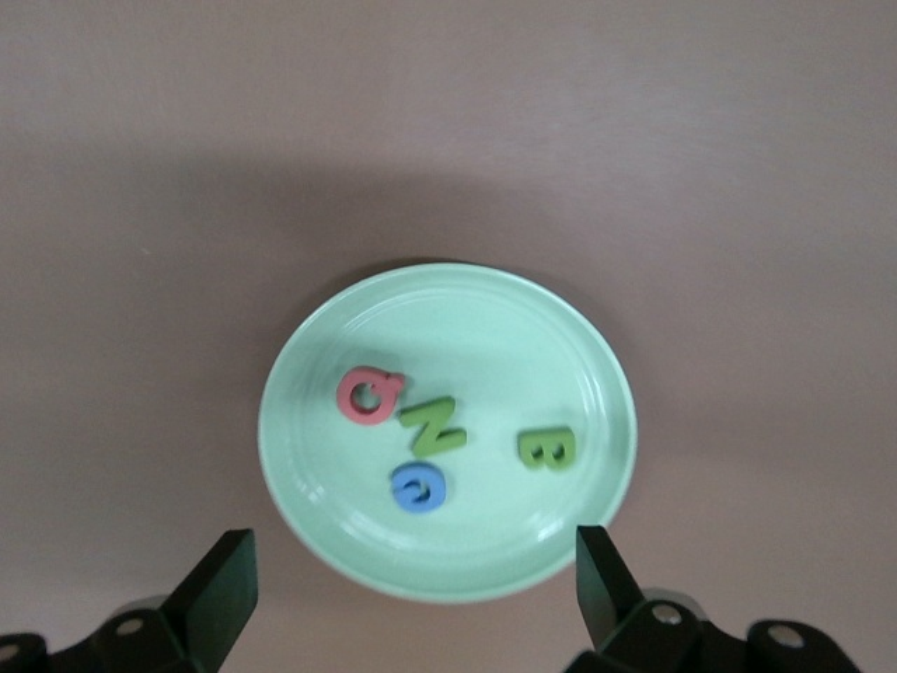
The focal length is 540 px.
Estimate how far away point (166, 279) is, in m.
0.287
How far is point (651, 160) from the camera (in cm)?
26.4
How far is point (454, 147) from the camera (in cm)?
26.5
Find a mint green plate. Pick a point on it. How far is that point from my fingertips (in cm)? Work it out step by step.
Where the fingertips would meet: pixel (415, 536), depth ≈ 16.4 cm
Mint green plate: pixel (478, 335), depth ≈ 28.8 cm
Ahead = object depth − fingertip depth = 28.8 − 16.4 = 12.4 cm
Right of the fingertips ≈ 2.5 cm
Down from the fingertips ≈ -6.1 cm
Straight-line distance = √(ahead² + right² + down²) = √(12.4² + 2.5² + (-6.1)²) = 14.0 cm
